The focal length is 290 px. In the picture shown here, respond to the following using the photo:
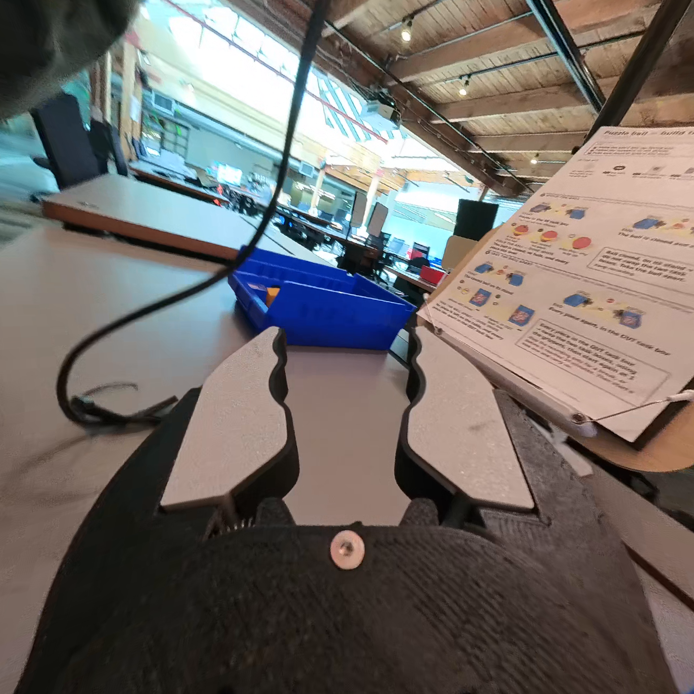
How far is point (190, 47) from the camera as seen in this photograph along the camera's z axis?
4528 mm

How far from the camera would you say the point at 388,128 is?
496.3 centimetres

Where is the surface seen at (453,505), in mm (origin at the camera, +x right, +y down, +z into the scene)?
(24, 35, 65)

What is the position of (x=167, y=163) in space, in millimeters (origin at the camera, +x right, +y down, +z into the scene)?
(-2785, -2852, 4518)

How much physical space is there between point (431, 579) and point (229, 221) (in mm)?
1467

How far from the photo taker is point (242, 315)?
0.51 metres

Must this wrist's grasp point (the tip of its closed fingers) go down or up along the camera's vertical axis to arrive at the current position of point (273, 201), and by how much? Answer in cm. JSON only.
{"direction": "up", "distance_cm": 8.8}

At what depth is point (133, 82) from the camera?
4.46 meters

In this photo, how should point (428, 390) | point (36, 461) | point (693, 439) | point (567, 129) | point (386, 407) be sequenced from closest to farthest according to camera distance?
point (428, 390)
point (36, 461)
point (693, 439)
point (386, 407)
point (567, 129)

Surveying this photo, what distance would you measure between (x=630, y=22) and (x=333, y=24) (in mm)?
3312

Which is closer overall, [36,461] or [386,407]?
[36,461]

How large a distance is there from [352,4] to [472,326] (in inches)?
202.30

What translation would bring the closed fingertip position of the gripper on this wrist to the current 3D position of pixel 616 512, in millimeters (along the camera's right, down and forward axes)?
(324, 207, 207)

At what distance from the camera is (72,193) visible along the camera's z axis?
70.4 cm

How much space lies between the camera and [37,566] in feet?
0.47

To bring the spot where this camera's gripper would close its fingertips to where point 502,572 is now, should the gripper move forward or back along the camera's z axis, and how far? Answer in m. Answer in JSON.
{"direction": "back", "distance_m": 0.097}

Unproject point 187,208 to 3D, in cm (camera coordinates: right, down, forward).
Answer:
(-64.7, -56.2, 118.0)

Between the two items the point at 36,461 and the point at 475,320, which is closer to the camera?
the point at 36,461

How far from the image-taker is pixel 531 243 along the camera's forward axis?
423mm

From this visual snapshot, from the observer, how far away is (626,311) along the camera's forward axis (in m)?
0.32

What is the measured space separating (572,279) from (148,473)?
460 mm

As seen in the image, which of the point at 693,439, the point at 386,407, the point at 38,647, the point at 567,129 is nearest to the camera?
the point at 38,647

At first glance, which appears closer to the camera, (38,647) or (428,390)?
(38,647)

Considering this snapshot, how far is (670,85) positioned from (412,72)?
3.03 metres

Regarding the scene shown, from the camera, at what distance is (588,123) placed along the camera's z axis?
14.485ft

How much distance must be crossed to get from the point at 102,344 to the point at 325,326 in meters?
0.28

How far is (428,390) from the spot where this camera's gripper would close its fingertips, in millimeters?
64
